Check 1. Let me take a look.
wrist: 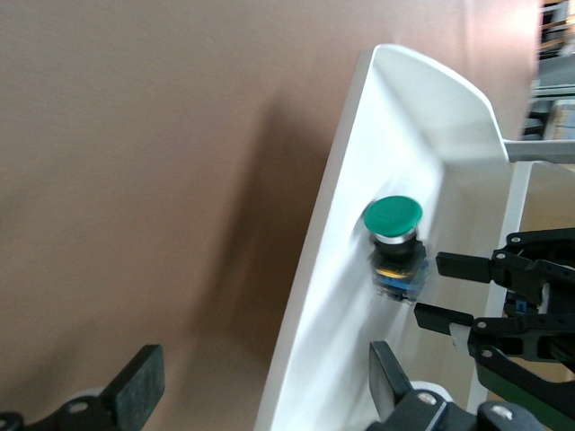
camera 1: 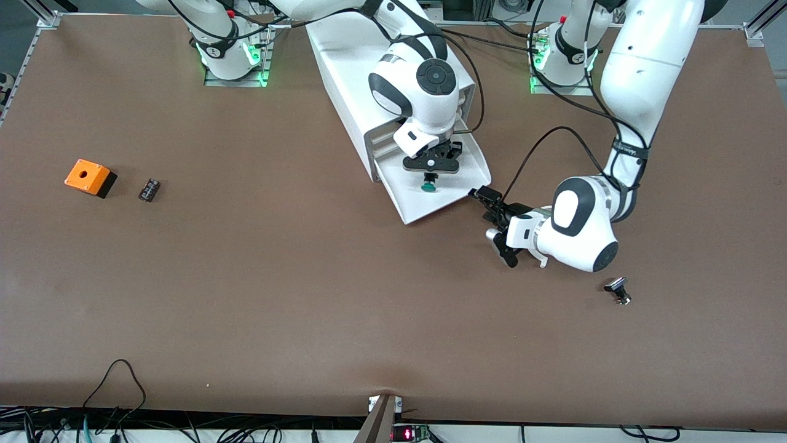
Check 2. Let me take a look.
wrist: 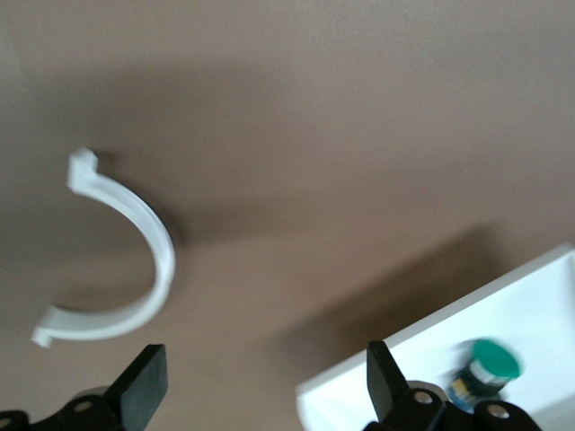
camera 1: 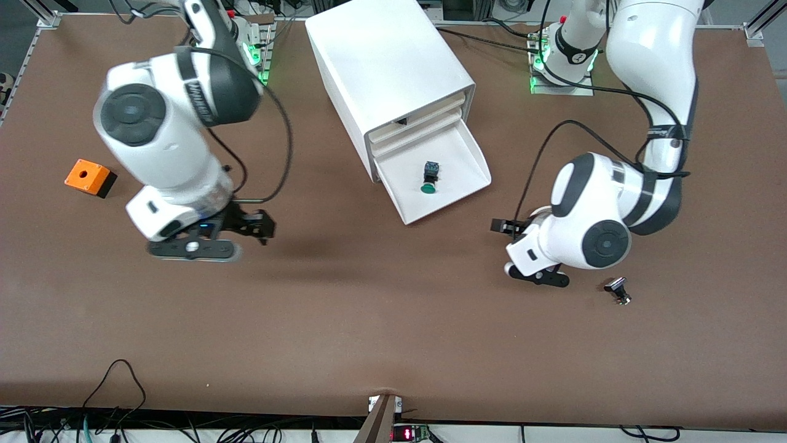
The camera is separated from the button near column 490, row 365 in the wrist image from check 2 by 29.1 centimetres.
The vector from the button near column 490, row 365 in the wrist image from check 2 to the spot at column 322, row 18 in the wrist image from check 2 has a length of 30.7 centimetres.
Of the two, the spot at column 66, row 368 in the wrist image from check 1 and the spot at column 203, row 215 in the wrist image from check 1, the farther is the spot at column 203, row 215 in the wrist image from check 1.
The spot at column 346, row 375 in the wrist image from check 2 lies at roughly 29.4 centimetres from the camera.
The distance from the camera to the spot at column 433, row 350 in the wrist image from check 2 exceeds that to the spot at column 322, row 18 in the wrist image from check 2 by 5.9 centimetres.
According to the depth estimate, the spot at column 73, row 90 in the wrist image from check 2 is 24.9 centimetres from the camera.
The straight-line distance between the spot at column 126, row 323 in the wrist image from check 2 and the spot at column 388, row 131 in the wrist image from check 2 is 30.2 centimetres.
